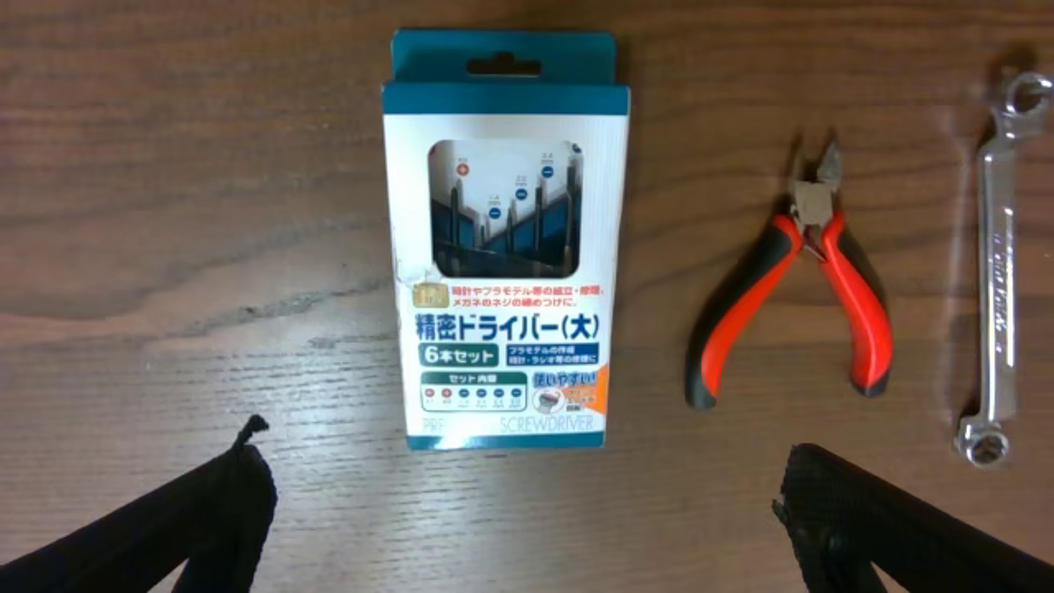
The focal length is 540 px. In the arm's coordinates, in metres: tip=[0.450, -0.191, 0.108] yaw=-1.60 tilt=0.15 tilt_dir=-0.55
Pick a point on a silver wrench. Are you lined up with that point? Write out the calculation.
Silver wrench: at (1018, 107)
Where the gripper would land: (502, 317)
Gap right in the picture: about 0.177 m
Gap up in the picture: about 0.071 m
Picture right, in the arm's axes = (cos(yaw), sin(yaw)) = (cos(-1.60), sin(-1.60)) = (-0.029, -1.000)
Picture up, in the arm's axes = (-sin(yaw), cos(yaw)) = (1.000, -0.029)
Move = gap right * picture right + gap up * picture up = 0.177 * (-0.029, -1.000) + 0.071 * (1.000, -0.029) = (0.066, -0.179) m
New position = tip + move = (0.450, -0.191) + (0.066, -0.179) = (0.516, -0.370) m
Length of the move = sqrt(0.066^2 + (-0.179)^2) = 0.191 m
Lined up (within 0.02 m)? 0.191 >= 0.02, so no
